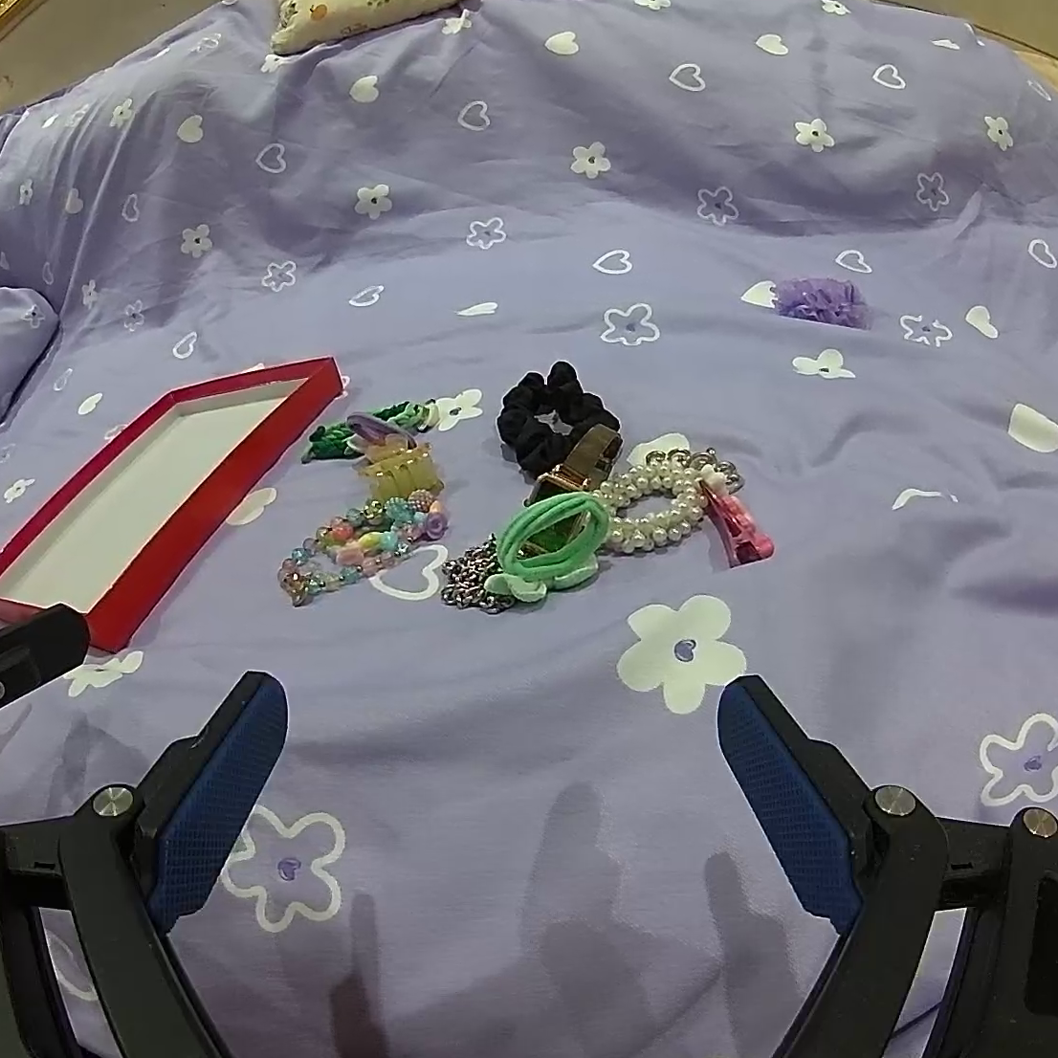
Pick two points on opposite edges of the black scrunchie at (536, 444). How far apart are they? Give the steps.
Physical size ≈ 5.4 cm
Edge pixels: (503, 442), (588, 393)
Apparent size = sqrt((588 - 503)^2 + (442 - 393)^2) = 98 px
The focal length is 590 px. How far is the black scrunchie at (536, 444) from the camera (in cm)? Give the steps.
Distance from the camera = focal length * physical size / apparent size = 590 * 5.4 / 98 = 32.5 cm
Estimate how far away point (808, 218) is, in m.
0.476
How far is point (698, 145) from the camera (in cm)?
48.7
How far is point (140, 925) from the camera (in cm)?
4.5
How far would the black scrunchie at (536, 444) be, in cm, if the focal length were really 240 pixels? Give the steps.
Distance from the camera = focal length * physical size / apparent size = 240 * 5.4 / 98 = 13.2 cm
